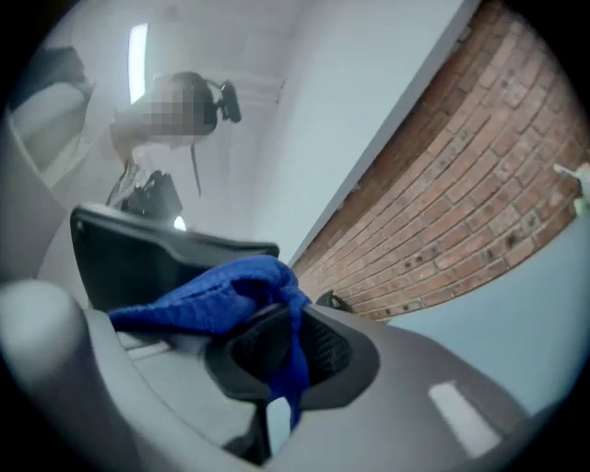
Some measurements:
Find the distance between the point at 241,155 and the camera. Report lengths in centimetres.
About 169.6 centimetres.
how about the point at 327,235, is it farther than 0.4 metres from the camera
Yep.
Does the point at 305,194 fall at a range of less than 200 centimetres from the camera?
Yep.
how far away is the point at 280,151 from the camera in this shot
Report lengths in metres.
About 1.204 metres.
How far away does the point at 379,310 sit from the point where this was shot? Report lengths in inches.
About 25.5 inches.
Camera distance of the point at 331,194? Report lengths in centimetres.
About 71.8 centimetres.
